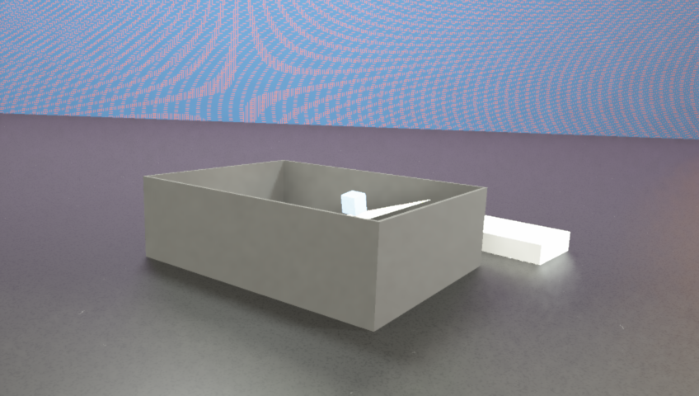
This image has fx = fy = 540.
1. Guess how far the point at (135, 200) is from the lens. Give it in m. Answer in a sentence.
It's 1.186 m away.
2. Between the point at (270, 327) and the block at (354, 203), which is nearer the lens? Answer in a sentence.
The point at (270, 327) is closer.
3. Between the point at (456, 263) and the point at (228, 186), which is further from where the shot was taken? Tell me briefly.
The point at (228, 186), by depth.
